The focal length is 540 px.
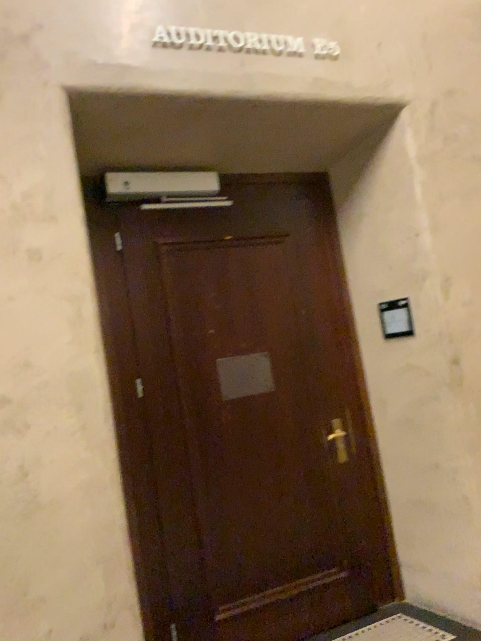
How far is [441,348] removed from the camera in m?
2.75

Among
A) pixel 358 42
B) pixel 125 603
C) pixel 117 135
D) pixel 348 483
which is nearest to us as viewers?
pixel 125 603

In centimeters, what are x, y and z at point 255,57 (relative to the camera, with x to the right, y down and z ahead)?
(6, -119, 246)

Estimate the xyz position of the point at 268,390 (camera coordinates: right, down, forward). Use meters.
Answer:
(0.15, 0.39, 2.93)

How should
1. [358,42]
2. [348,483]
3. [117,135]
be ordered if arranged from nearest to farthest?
1. [117,135]
2. [358,42]
3. [348,483]

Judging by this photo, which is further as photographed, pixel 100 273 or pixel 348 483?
pixel 348 483

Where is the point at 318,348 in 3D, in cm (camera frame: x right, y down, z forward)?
(44, 17, 307)

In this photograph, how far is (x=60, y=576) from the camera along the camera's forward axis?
6.29 ft

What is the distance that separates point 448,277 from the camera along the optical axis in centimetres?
275

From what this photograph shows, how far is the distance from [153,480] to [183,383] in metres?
0.50

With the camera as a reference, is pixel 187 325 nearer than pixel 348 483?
Yes

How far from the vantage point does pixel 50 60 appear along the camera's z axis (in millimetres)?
2107

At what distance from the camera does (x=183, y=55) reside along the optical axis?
7.62ft

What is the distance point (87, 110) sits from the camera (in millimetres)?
2236

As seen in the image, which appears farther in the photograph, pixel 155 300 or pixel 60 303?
pixel 155 300

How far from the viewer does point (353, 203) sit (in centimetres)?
311

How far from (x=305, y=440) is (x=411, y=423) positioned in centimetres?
58

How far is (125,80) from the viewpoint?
221 centimetres

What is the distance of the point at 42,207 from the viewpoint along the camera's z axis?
2035mm

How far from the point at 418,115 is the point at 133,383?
6.59 ft

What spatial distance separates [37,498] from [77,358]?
1.69ft

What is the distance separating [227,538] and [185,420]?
0.64 meters

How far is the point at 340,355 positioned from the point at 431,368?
1.74 ft
